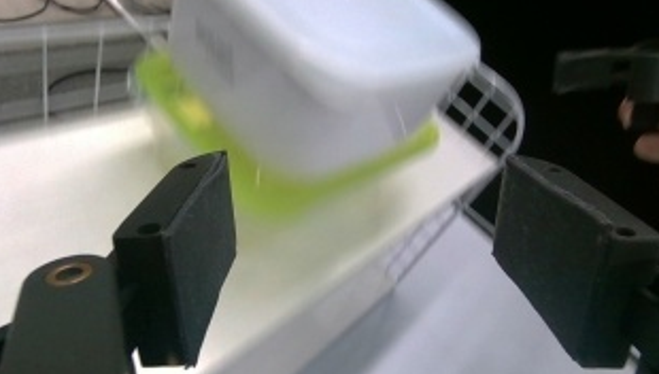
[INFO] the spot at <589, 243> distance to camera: 3 inches.
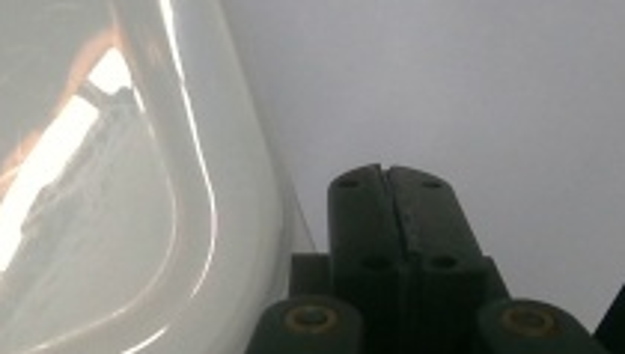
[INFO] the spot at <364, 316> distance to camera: 3 inches.
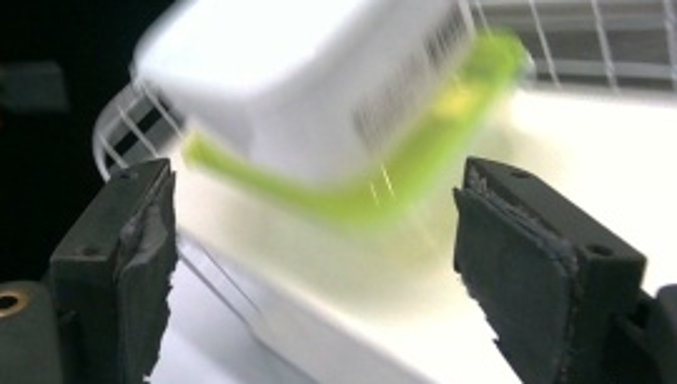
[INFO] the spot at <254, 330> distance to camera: 20 inches.
